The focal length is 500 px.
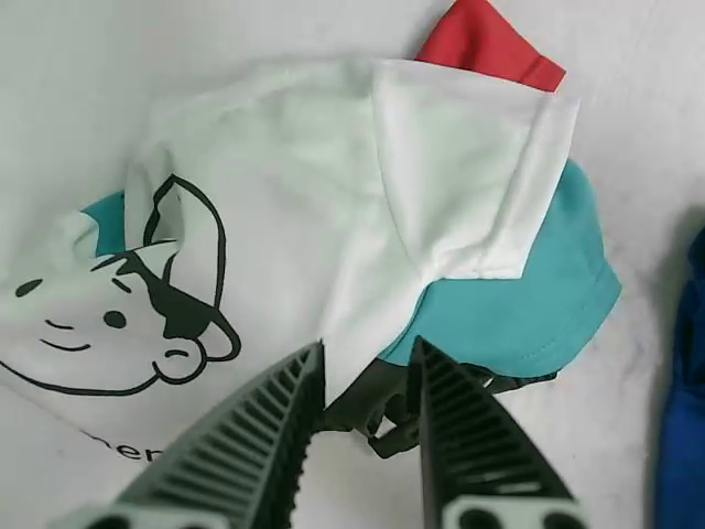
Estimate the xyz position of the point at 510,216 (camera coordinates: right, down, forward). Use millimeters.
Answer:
(65, -20, 205)

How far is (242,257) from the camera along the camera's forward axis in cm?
19.8

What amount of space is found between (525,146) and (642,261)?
9.9cm

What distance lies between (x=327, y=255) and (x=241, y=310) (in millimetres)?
41

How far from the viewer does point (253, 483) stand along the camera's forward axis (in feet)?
0.265

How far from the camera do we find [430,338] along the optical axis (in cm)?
20.6

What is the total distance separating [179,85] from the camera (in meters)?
0.311

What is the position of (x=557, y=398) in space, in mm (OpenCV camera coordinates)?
(110, 71, 268)

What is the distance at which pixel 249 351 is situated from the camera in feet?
0.670

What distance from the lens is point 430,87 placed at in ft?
0.790

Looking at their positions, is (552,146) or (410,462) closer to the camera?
(552,146)

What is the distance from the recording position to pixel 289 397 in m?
0.103

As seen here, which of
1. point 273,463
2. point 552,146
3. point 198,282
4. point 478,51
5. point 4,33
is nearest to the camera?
point 273,463

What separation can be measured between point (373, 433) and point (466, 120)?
0.526 feet

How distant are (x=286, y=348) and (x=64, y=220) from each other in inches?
6.87

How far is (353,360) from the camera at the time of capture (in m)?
0.202

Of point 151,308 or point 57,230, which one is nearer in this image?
point 151,308

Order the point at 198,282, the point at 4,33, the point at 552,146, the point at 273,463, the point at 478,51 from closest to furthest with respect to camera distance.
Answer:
1. the point at 273,463
2. the point at 198,282
3. the point at 552,146
4. the point at 478,51
5. the point at 4,33

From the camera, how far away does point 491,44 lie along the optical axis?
0.256 metres

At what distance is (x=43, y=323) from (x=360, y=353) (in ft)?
0.428

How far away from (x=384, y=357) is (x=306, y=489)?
127 mm

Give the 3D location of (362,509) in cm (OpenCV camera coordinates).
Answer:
(0.6, 14.0, 28.6)

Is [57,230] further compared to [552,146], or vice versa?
[57,230]
